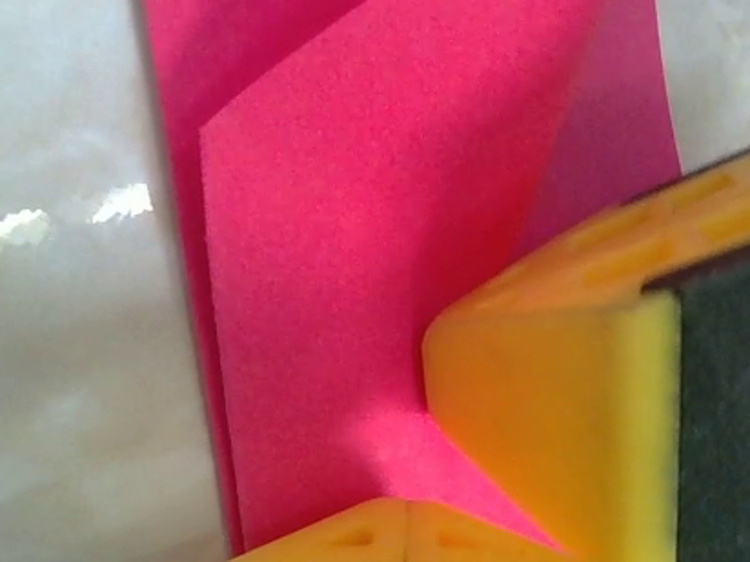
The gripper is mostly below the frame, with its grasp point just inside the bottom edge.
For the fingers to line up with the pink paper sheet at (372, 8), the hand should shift 0.4 cm to the left.
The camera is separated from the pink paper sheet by 8.7 cm.
